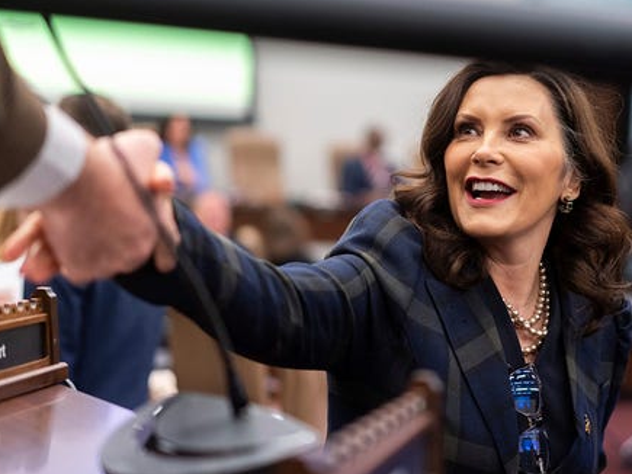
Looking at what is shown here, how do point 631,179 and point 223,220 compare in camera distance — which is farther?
point 631,179

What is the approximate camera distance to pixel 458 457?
1361 millimetres

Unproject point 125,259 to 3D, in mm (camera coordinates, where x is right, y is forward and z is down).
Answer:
(-137, 749, 16)

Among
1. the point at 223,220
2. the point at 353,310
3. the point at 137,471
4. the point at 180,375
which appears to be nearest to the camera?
the point at 137,471

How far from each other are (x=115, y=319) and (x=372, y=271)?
3.89 ft

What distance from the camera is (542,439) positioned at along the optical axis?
145cm

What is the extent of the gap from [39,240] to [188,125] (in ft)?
24.0

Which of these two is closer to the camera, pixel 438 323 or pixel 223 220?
pixel 438 323

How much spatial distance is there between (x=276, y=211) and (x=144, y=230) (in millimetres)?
3888

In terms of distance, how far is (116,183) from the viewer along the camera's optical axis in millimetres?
717

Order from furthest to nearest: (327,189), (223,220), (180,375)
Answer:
(327,189), (223,220), (180,375)

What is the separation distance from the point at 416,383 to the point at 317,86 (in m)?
9.83

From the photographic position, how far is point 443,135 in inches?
63.7

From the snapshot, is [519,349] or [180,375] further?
[180,375]

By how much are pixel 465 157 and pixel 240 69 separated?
320 inches

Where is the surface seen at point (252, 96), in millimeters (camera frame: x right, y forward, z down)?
(-599, 9695, -1320)

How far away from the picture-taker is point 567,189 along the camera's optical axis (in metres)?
1.69

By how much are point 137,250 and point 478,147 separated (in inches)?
36.0

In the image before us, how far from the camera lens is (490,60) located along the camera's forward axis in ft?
1.03

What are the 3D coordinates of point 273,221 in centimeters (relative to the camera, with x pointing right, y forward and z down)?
(-19, 460, -7)

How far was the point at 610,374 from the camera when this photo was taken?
163cm

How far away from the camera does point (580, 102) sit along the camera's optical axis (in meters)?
1.65

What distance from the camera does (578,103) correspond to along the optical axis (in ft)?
5.42
